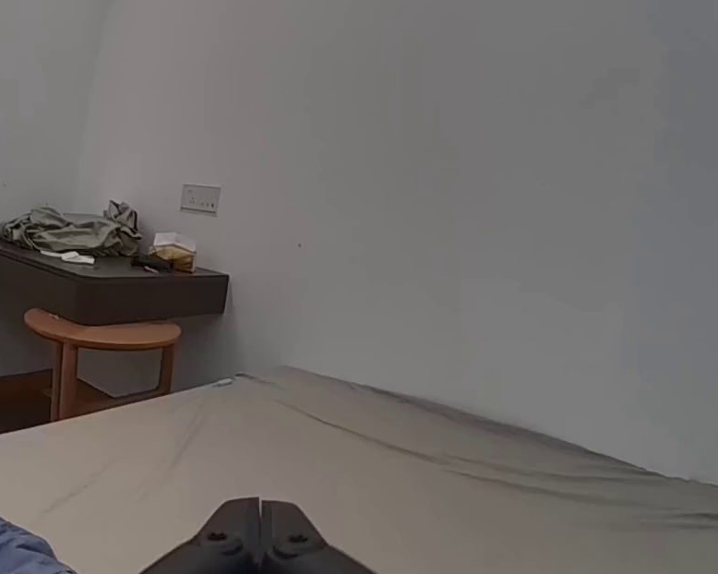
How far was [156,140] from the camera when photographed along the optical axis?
1892 mm

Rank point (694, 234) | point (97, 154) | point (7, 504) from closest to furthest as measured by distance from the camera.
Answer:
1. point (7, 504)
2. point (694, 234)
3. point (97, 154)

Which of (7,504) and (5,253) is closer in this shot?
(7,504)

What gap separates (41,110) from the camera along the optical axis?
6.031 feet

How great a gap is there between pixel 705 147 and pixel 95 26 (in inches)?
93.43

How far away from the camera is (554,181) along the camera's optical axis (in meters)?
1.334

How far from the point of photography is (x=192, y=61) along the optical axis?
1.813m

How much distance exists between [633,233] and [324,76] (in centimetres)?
102.7

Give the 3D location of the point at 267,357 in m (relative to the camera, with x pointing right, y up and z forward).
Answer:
(-0.300, -0.234, 1.708)

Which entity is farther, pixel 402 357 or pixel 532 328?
pixel 402 357

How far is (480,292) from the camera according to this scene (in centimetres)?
142.2

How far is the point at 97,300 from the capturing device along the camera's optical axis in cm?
125.8

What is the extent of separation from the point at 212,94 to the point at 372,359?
3.597ft

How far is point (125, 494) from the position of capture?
726 millimetres

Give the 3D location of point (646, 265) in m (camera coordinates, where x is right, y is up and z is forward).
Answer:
(0.742, 0.054, 1.241)

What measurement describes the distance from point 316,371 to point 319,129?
0.760 m

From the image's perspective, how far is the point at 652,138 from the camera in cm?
122.1

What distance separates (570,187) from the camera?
1.318m

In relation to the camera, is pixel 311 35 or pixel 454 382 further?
pixel 311 35

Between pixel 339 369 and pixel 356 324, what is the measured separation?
152 mm

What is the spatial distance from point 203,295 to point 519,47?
1234 mm

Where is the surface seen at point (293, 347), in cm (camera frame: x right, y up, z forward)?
(-20.8, -19.4, 166.5)

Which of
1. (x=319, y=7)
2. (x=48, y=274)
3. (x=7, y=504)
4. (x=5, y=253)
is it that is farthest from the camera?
(x=319, y=7)
